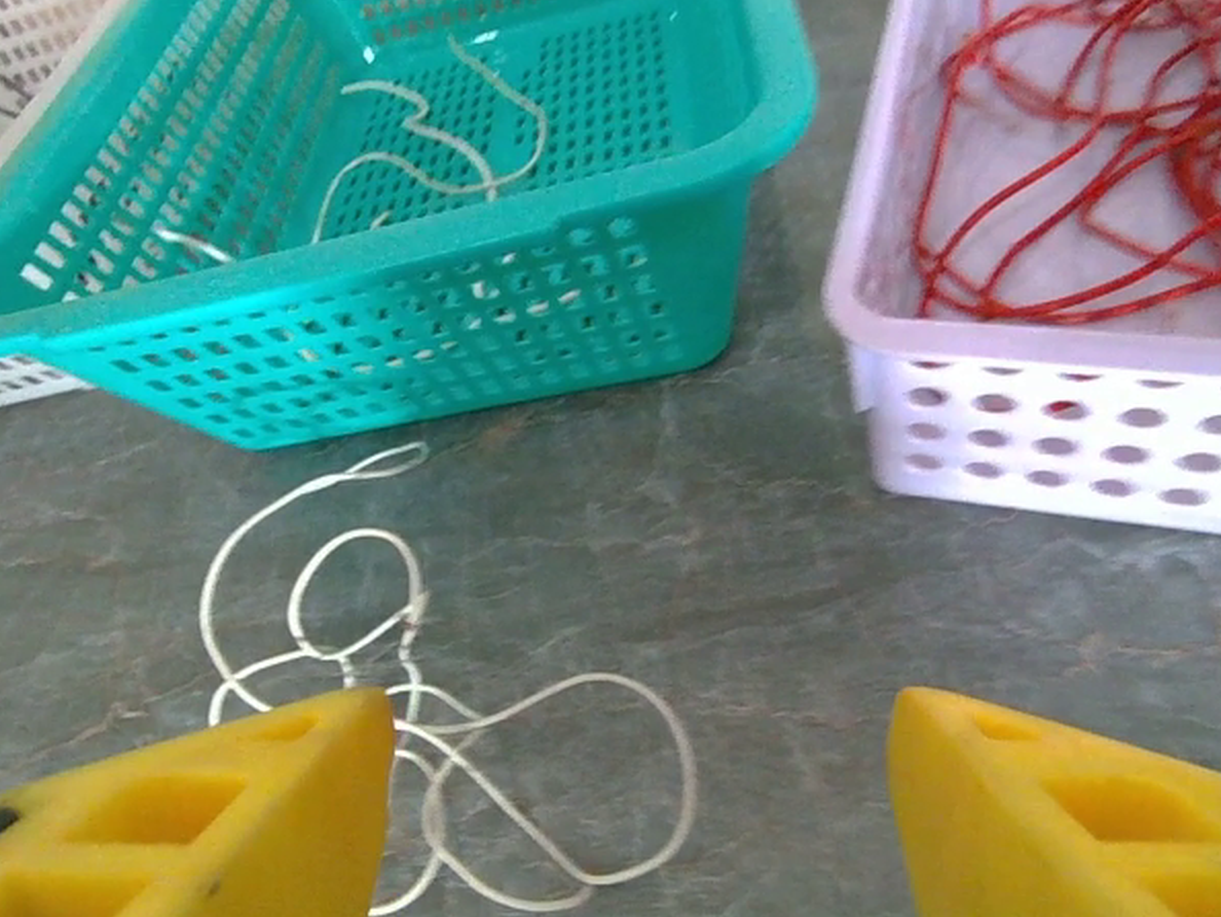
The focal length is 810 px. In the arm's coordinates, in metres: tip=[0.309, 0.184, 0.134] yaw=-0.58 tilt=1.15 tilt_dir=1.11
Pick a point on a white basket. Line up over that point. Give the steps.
White basket: pixel (1145, 420)
Where the gripper would land: (777, 892)
Gap right in the image ≈ 0.095 m
Gap up in the image ≈ 0.076 m
Image right, in the arm's axes = (cos(yaw), sin(yaw)) = (cos(-0.58), sin(-0.58)) = (0.836, -0.548)
Image up, in the arm's axes = (-sin(yaw), cos(yaw)) = (0.548, 0.836)
Move = gap right × image right + gap up × image up = 0.095 × (0.836, -0.548) + 0.076 × (0.548, 0.836) = (0.121, 0.011) m
New position = tip + move = (0.309, 0.184) + (0.121, 0.011) = (0.430, 0.195) m
Length of the move = √(0.121² + 0.011²) = 0.121 m
Lined up before the move (within 0.02 m)? 0.121 ≥ 0.02, so no
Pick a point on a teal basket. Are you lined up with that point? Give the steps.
Teal basket: pixel (204, 122)
Where the gripper would land: (777, 892)
Gap right in the image ≈ -0.208 m
Gap up in the image ≈ 0.290 m
Image right, in the arm's axes = (cos(yaw), sin(yaw)) = (cos(-0.58), sin(-0.58)) = (0.836, -0.548)
Image up, in the arm's axes = (-sin(yaw), cos(yaw)) = (0.548, 0.836)
Move = gap right × image right + gap up × image up = -0.208 × (0.836, -0.548) + 0.290 × (0.548, 0.836) = (-0.015, 0.356) m
New position = tip + move = (0.309, 0.184) + (-0.015, 0.356) = (0.294, 0.540) m
Length of the move = √((-0.015)² + 0.356²) = 0.356 m
Lined up (within 0.02 m)? 0.356 ≥ 0.02, so no
